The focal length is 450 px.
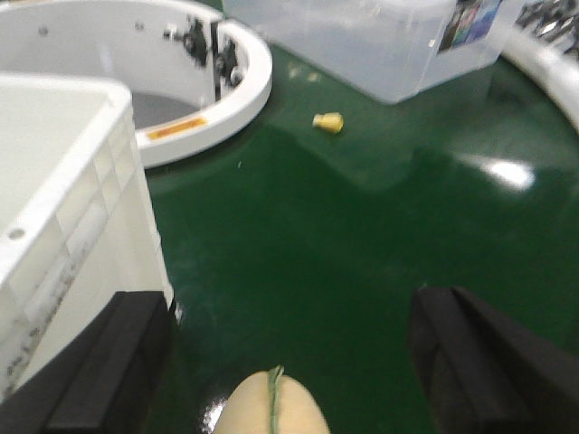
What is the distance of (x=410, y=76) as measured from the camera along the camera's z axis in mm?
730

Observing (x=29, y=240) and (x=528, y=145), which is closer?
(x=29, y=240)

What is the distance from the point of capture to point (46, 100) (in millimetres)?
304

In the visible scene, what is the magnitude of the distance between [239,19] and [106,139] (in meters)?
0.833

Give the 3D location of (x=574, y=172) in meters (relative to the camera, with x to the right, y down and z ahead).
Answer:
(0.396, -0.043, 0.626)

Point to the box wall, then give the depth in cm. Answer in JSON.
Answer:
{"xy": [63, 208], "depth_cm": 22.7}

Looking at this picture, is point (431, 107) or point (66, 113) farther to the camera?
point (431, 107)

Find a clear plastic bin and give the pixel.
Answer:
[380,46]

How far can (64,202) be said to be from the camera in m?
0.227

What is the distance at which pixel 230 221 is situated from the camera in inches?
20.74

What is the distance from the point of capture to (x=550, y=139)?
68.5 cm

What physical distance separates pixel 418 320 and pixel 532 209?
1.741 ft

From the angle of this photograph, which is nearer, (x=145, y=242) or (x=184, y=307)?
(x=145, y=242)

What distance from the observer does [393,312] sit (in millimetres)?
440

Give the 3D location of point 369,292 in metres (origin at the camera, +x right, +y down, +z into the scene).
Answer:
(0.081, 0.092, 0.457)

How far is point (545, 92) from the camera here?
2.629ft

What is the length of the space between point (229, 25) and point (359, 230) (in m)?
0.567

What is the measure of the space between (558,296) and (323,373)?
0.264m

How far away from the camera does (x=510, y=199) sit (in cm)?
57.6
